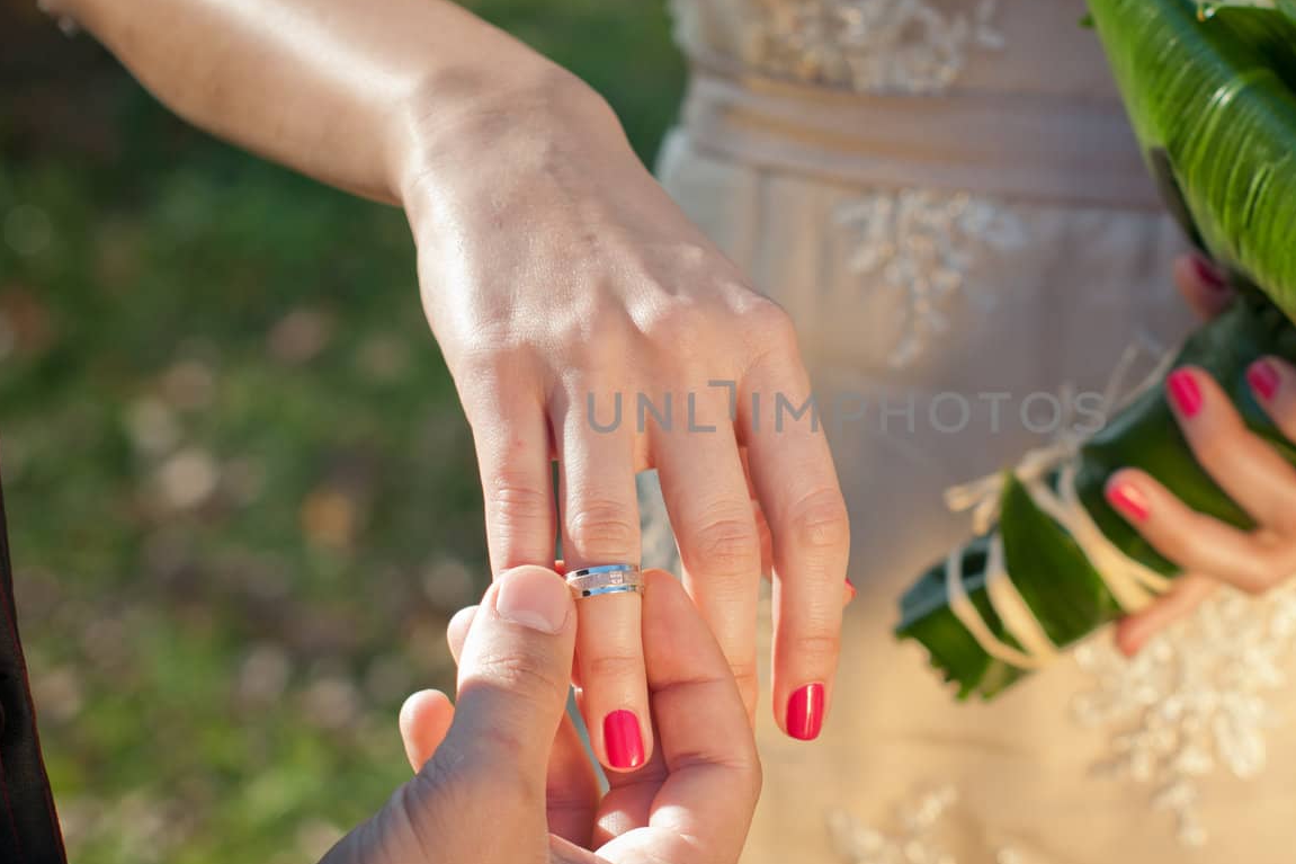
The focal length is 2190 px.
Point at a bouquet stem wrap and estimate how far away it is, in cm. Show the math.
Location: (1079, 531)
Opposite edges: (938, 667), (1288, 324)
Size in the image = sqrt((1288 - 938)^2 + (667 - 324)^2) = 490 px
Actual size: about 15.0 cm
Depth = focal length * actual size / size in the image = 2190 * 15.0 / 490 = 67.0 cm
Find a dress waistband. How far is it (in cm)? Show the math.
Location: (922, 137)
Opposite edges: (685, 112), (1145, 166)
Size in the image = sqrt((1145 - 685)^2 + (166 - 112)^2) = 463 px
Actual size: about 15.2 cm
Depth = focal length * actual size / size in the image = 2190 * 15.2 / 463 = 71.9 cm
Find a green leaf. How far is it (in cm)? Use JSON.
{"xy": [1223, 119], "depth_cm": 56.8}
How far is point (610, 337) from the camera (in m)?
0.504
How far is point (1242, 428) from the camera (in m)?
0.646
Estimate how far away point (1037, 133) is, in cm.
70.5
